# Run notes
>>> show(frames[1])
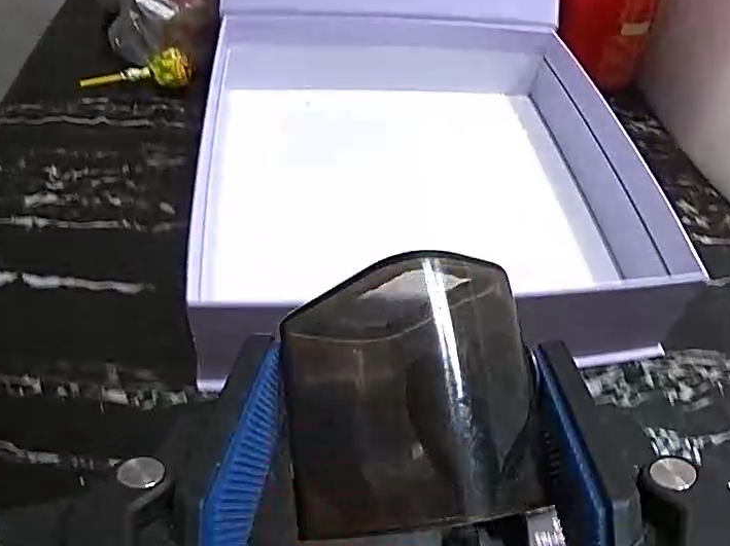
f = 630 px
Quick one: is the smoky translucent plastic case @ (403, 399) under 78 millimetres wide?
yes

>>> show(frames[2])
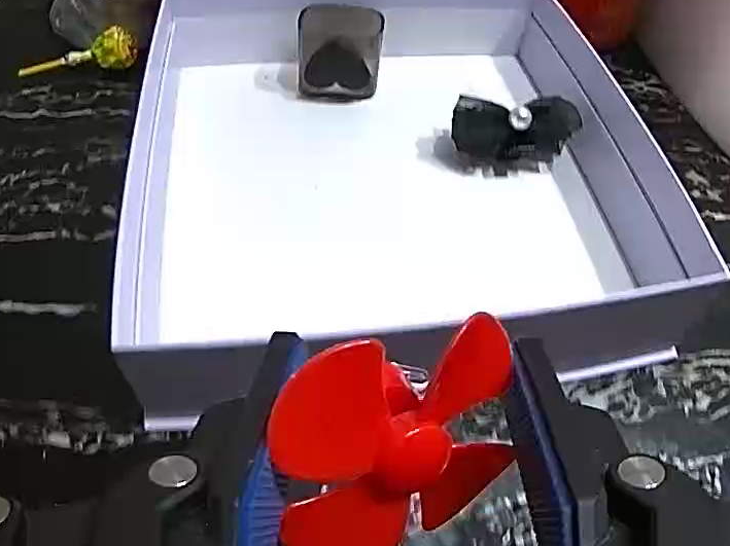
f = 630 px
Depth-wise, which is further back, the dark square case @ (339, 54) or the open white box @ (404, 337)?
dark square case

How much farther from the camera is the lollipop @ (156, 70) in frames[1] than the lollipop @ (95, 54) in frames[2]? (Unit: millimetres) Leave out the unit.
52

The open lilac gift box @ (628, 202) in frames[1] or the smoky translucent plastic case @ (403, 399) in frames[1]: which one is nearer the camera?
smoky translucent plastic case

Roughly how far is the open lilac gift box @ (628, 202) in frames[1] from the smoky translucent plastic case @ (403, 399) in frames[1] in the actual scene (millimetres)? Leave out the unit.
269

